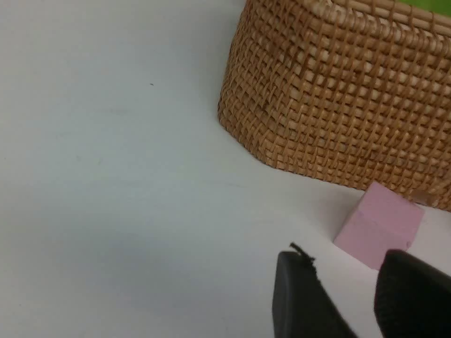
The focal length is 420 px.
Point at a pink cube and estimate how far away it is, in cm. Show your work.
Pixel: (379, 229)
Endpoints: (360, 260), (401, 197)
Apparent size = √((401 − 360)² + (260 − 197)²) = 75 px
Real size ≈ 4.6 cm
Distance from the camera = focal length × real size / apparent size = 420 × 4.6 / 75 = 25.8 cm
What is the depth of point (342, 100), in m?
0.266
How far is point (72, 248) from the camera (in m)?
0.233
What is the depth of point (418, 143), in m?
0.279
